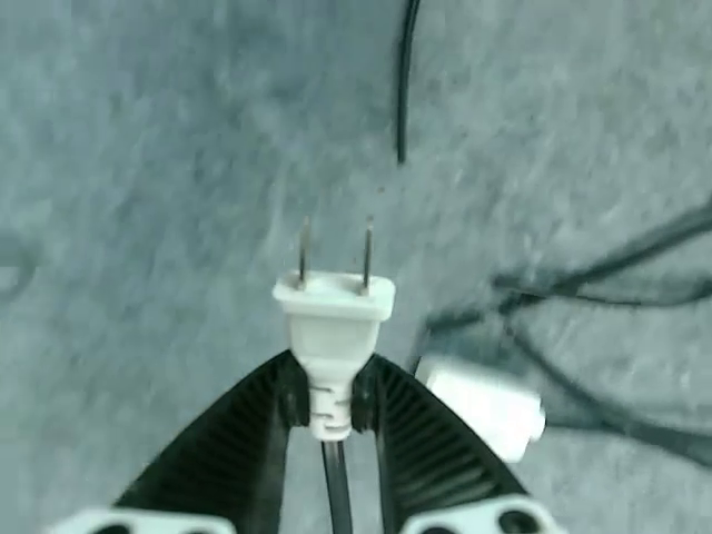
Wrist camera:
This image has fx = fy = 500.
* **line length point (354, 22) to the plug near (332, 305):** 12.7cm.
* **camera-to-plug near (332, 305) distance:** 10.9cm.
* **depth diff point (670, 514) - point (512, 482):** 14.7cm.
